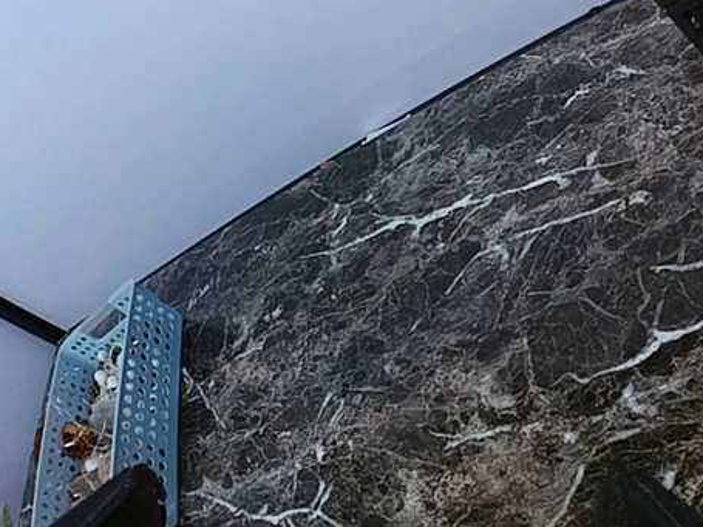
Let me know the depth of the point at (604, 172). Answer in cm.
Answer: Roughly 35.1 cm.
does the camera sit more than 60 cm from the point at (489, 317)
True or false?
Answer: False.
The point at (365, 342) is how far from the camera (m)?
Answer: It's about 0.427 m away.
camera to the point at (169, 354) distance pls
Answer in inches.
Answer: Close to 22.6 in.
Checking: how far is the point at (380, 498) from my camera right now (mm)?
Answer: It's roughly 345 mm from the lens.
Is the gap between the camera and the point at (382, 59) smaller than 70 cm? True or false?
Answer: True.
